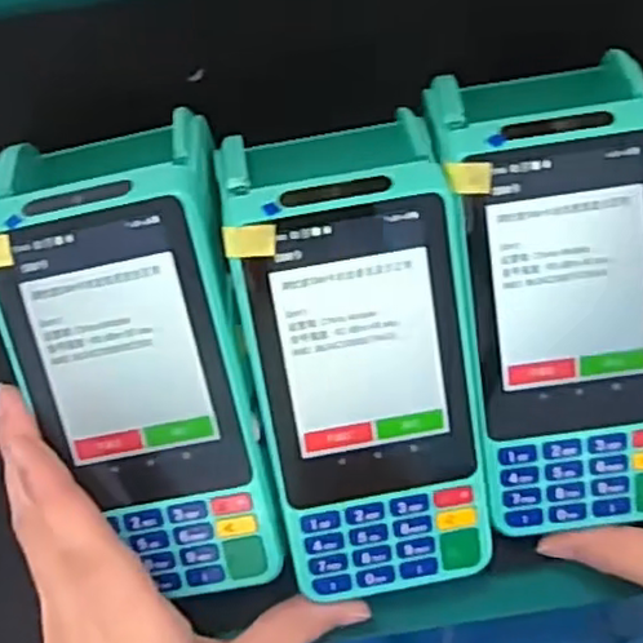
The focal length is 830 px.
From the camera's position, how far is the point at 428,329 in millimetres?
281

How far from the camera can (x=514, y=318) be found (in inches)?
11.30

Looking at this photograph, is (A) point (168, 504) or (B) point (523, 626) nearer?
(A) point (168, 504)

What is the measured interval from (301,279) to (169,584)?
0.119m

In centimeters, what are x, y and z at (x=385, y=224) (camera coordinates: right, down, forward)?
(2.1, -3.2, 27.1)

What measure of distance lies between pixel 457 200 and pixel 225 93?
130mm

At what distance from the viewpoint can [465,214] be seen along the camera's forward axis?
0.276 meters

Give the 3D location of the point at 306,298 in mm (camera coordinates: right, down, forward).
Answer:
(-5, -7, 274)

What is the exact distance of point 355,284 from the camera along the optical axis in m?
0.276

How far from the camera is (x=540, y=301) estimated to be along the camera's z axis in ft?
0.937

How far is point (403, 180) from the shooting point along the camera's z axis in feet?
0.889

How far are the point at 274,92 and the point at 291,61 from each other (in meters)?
0.015

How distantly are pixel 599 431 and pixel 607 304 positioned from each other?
4.6 centimetres

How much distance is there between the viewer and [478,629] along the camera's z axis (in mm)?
481

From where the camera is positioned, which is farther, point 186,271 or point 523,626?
point 523,626

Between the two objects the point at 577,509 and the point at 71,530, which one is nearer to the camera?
the point at 71,530

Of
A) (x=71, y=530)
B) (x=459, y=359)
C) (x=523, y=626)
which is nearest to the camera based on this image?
(x=71, y=530)

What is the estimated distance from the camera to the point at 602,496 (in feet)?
0.977

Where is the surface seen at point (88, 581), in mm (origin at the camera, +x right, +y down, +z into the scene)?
(-73, 81, 257)

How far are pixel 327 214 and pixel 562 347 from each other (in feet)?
0.314

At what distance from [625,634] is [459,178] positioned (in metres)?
0.340

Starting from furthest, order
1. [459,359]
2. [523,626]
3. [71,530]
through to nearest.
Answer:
[523,626] > [459,359] > [71,530]

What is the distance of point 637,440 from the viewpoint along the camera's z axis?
0.294 meters
